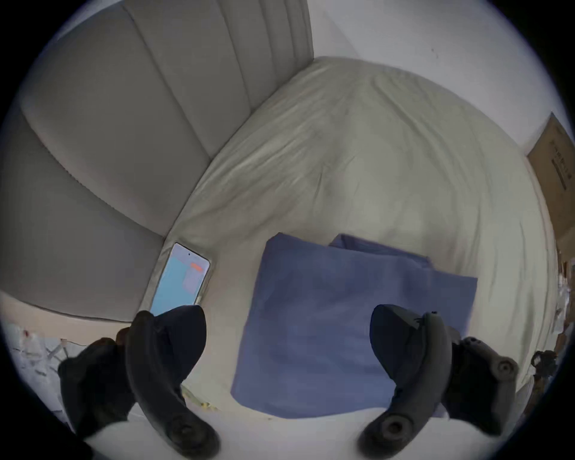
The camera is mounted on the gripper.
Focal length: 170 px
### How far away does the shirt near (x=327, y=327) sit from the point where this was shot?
0.152 metres

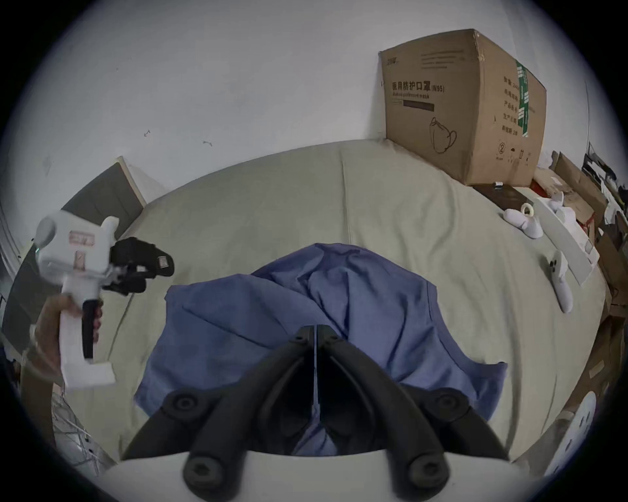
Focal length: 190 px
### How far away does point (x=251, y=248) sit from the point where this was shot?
0.336 metres

